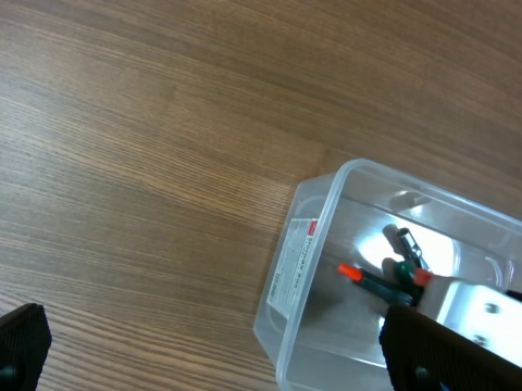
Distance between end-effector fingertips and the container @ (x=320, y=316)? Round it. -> Estimated at 0.30 m.
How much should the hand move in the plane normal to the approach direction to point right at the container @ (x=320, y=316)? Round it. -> Move the gripper 0.10 m to the right and 0.20 m down.
